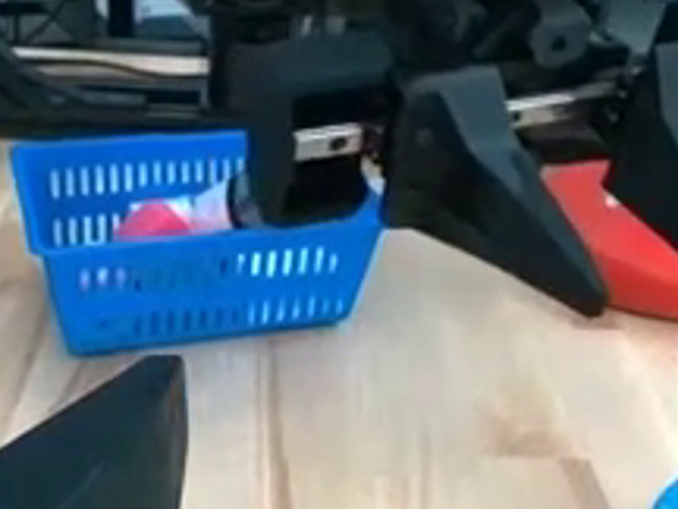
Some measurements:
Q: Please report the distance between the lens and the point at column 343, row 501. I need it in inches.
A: 14.4
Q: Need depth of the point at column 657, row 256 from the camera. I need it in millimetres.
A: 504
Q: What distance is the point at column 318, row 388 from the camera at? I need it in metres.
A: 0.425
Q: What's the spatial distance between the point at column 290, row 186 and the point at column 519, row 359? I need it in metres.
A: 0.185
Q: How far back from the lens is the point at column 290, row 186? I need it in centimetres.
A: 31.3
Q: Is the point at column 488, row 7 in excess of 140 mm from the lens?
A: yep
